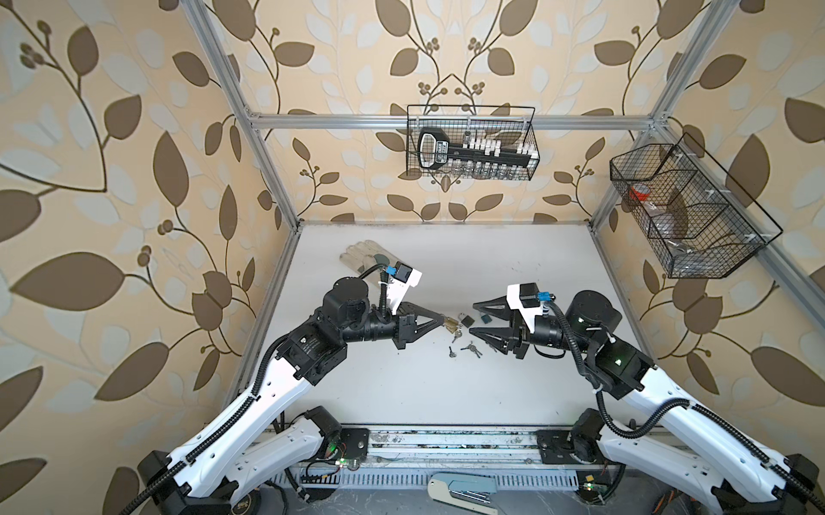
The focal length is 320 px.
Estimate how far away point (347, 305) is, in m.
0.49
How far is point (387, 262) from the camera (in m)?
1.10
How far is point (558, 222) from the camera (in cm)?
125.6
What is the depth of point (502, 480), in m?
0.71
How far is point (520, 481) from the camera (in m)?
0.71
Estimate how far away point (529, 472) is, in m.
0.72
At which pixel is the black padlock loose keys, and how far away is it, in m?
(472, 347), 0.907 m
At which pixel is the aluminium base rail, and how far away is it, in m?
(390, 447), 0.763 m
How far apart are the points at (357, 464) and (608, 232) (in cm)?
112.2
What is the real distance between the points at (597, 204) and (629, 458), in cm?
88.0
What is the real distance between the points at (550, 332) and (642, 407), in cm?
16.3
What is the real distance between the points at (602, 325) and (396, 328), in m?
0.33
